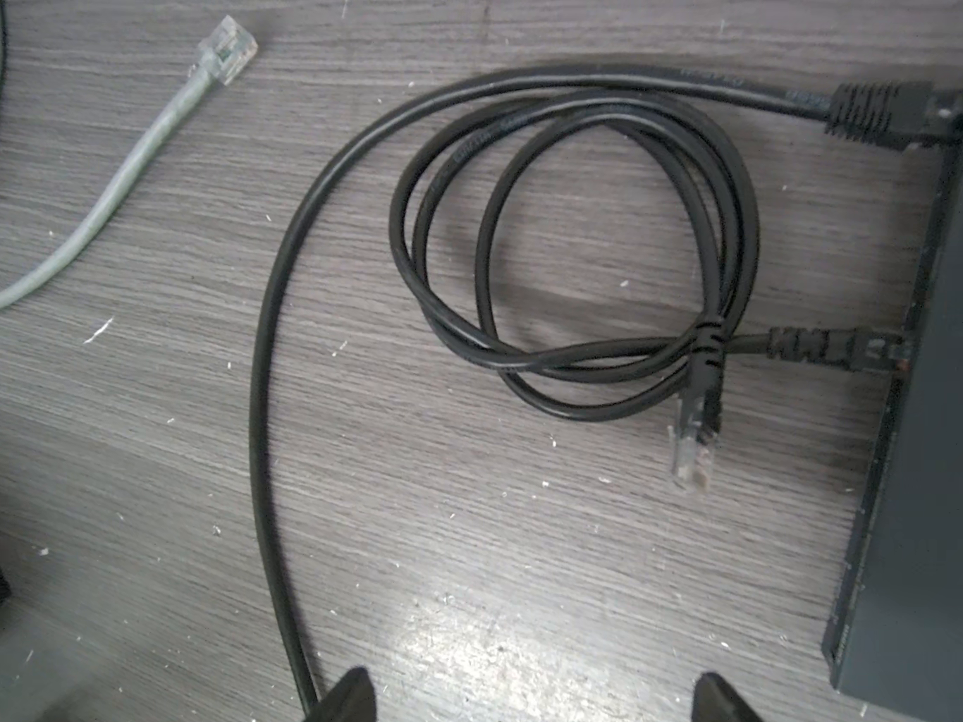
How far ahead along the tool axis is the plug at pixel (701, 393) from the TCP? 5.3 centimeters
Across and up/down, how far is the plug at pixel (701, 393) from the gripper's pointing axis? Right by 4.6 centimeters, up by 3.8 centimeters
